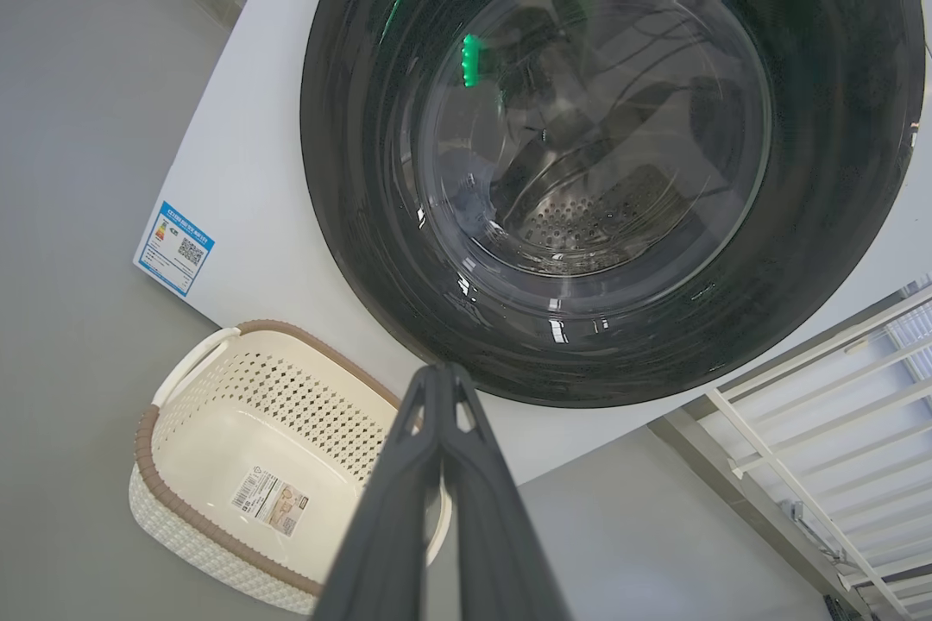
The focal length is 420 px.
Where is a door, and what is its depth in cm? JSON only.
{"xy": [349, 215], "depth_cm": 37.7}
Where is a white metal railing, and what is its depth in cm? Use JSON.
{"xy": [868, 415], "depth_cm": 119.9}
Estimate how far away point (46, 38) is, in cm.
57.2
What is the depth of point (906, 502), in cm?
123.9
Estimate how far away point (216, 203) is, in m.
0.419
